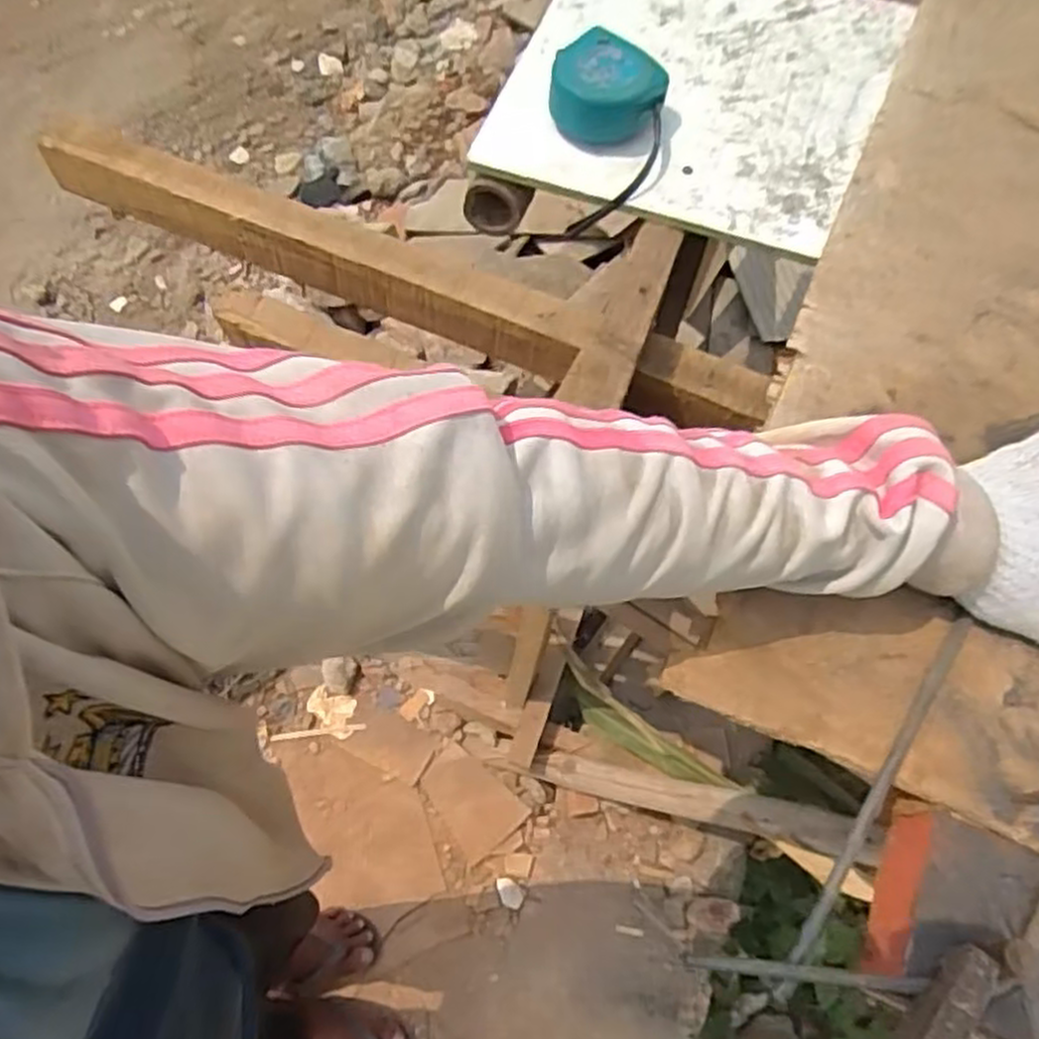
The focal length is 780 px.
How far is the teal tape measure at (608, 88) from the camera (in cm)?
58.5
